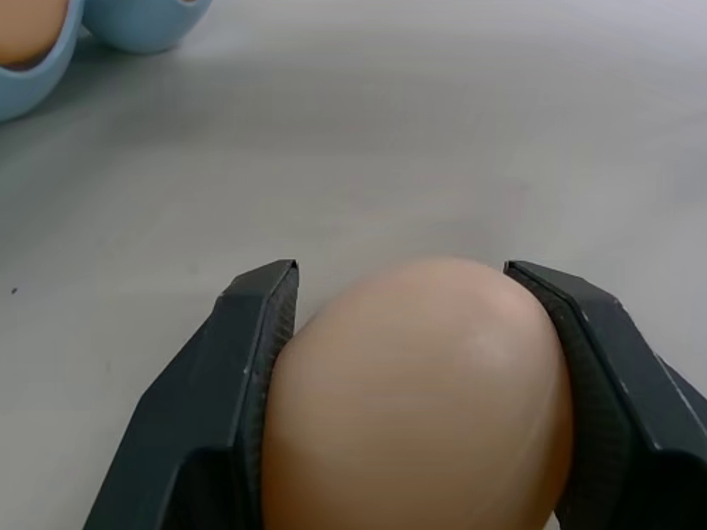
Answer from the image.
1. Depth of the surface at <41, 80> from the viewer in cm? Number only.
13
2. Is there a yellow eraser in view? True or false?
false
3. Point to an egg.
<413, 418>
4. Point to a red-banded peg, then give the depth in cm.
no red-banded peg visible
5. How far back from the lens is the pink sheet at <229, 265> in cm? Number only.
no pink sheet visible
6. Give the depth of the surface at <278, 444> relative to the camera. I need it in cm. Number only.
7
